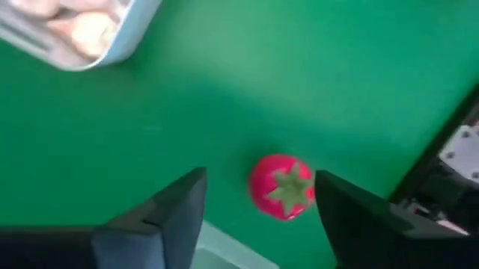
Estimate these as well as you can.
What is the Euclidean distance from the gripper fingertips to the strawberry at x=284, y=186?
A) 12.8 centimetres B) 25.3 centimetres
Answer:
A
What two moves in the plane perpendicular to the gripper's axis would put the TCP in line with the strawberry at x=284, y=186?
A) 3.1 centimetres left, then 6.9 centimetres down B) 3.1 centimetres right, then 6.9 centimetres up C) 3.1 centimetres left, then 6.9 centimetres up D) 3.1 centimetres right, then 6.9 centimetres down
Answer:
D
